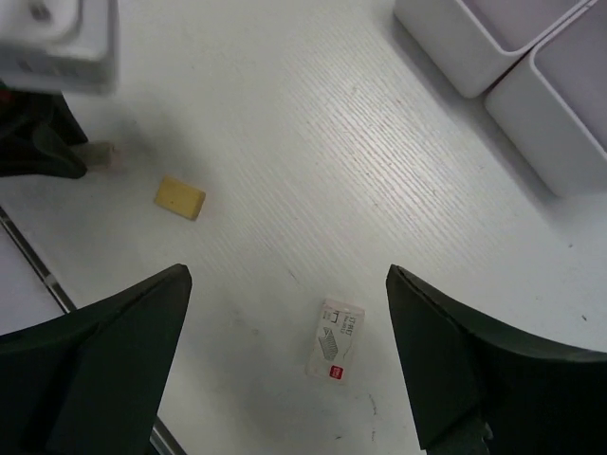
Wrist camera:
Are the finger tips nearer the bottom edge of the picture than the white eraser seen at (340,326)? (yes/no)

No.

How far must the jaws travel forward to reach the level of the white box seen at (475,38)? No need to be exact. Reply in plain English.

The approach depth from the fingertips to the white box seen at (475,38) is about 13 cm.

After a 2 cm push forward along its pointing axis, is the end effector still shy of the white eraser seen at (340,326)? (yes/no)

yes

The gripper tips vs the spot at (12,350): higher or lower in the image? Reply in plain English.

The gripper tips are higher in the image.

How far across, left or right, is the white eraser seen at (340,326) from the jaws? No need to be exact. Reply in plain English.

To be in line with the white eraser seen at (340,326), the fingertips should slide 3 cm right.

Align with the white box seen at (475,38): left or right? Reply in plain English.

Aligning the TCP with the white box seen at (475,38) requires a shift to the right.

